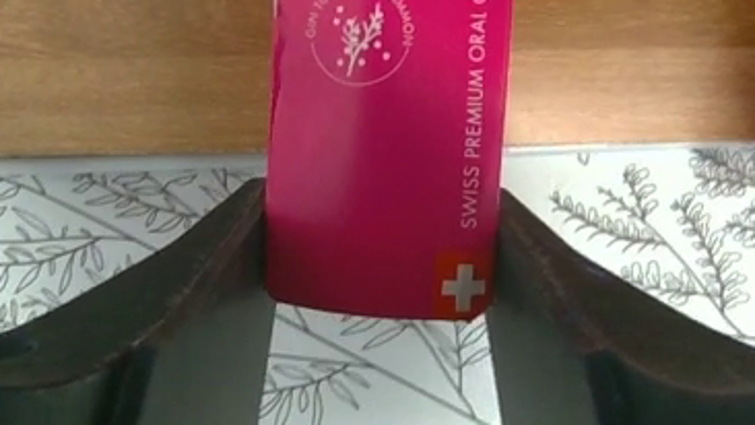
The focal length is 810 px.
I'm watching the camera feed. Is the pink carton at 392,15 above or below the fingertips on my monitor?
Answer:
above
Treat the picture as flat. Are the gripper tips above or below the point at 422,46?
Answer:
below
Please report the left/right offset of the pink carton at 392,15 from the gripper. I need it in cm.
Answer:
right by 0.3
